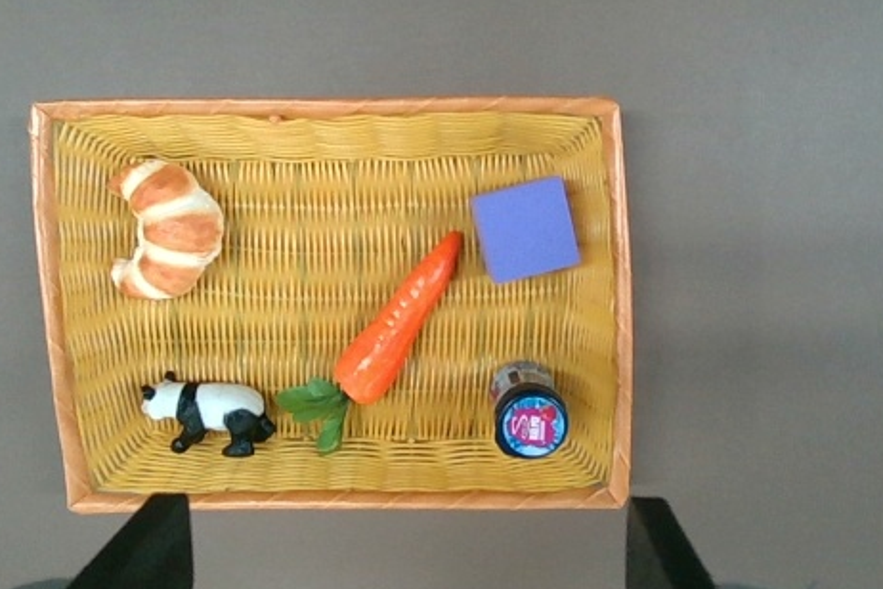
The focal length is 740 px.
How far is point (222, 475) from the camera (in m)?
0.537
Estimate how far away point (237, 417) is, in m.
0.536
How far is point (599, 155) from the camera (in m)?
0.507
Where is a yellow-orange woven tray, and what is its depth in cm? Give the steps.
Position in the image: (337, 194)
Endpoints: (44, 306), (629, 301)
Size in pixels = sqrt((629 - 44)^2 + (306 - 301)^2) = 585 px
Real size: about 39.7 cm
Depth = focal length * real size / size in pixels = 740 * 39.7 / 585 = 50.2 cm
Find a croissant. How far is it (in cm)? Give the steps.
Position in the image: (178, 215)
Endpoints: (165, 161), (168, 297)
Size in pixels = sqrt((168 - 165)^2 + (297 - 161)^2) = 136 px
Real size: about 9.5 cm
Depth = focal length * real size / size in pixels = 740 * 9.5 / 136 = 51.7 cm
